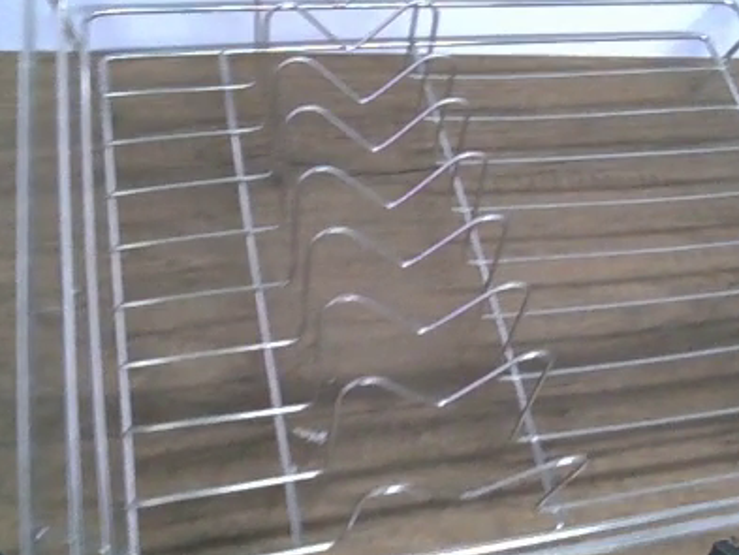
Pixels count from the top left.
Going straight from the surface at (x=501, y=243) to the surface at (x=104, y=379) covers 8.4 inches.
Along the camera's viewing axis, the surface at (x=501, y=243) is 15.6 inches out.
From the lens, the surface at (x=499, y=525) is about 12.8 inches away.
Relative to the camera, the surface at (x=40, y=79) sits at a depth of 16.1 inches.
